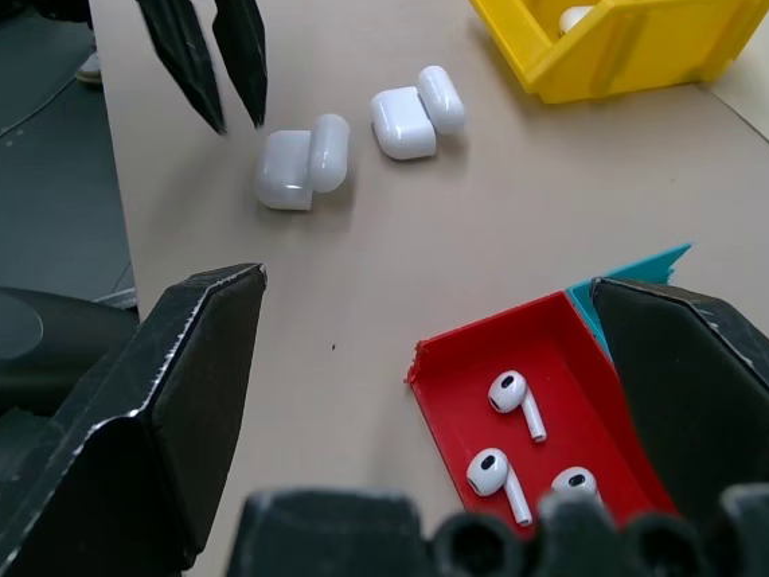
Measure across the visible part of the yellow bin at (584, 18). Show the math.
Real span ~ 17.7 cm
Edges: (480, 18), (764, 18)
Span in the image = 764 - 480 = 284 px
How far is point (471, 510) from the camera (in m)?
0.205
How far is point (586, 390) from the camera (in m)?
0.231
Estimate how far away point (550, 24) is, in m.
0.400
